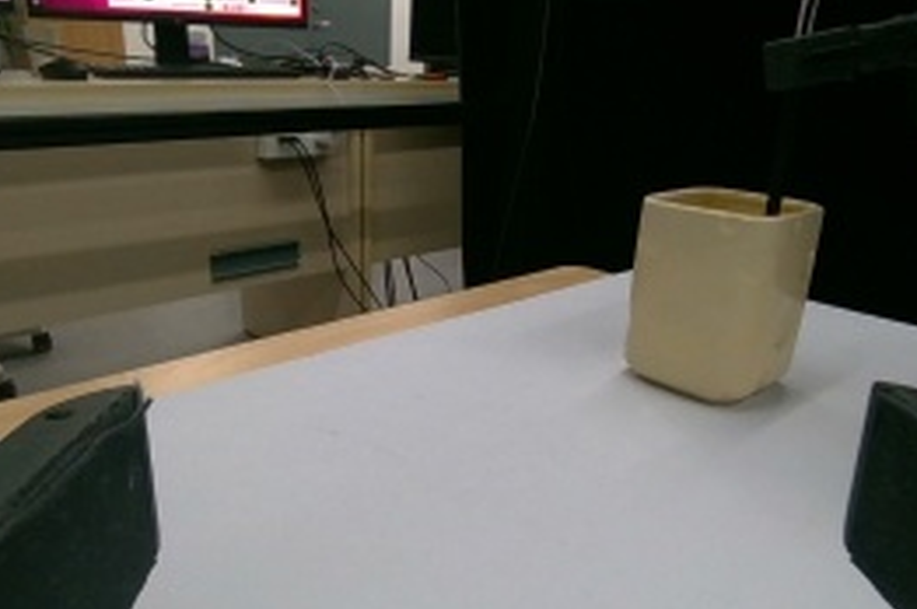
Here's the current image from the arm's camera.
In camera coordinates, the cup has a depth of 0.403 metres.
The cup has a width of 0.096 metres.
